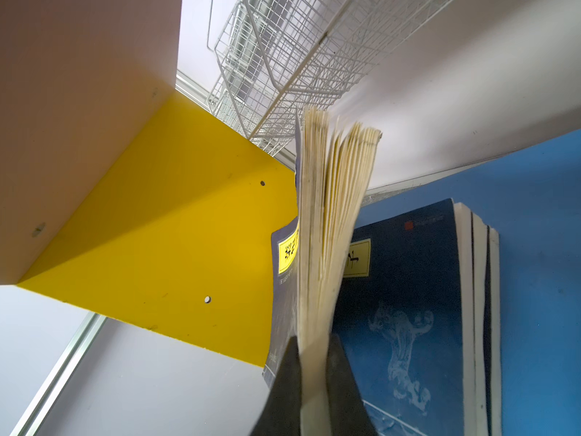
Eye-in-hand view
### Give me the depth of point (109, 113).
17.8 centimeters.

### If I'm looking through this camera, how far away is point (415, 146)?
42.3 centimeters.

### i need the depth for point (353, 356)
17.3 centimeters.

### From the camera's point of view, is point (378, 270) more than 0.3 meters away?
No.

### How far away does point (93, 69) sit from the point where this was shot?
14.0 centimeters.

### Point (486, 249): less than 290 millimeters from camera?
Yes.

